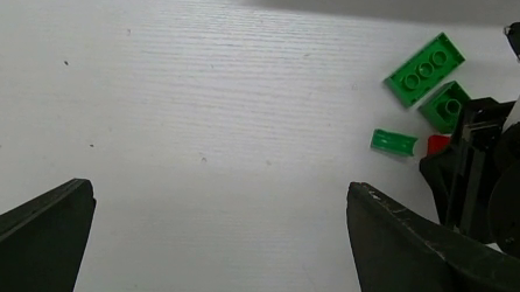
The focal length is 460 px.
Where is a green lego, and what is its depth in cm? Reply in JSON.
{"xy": [399, 144], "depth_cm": 38.4}
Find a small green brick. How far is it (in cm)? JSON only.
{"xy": [437, 58], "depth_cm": 39.4}
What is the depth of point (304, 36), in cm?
39.4
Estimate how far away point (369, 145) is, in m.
0.39
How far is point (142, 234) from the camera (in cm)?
38.0
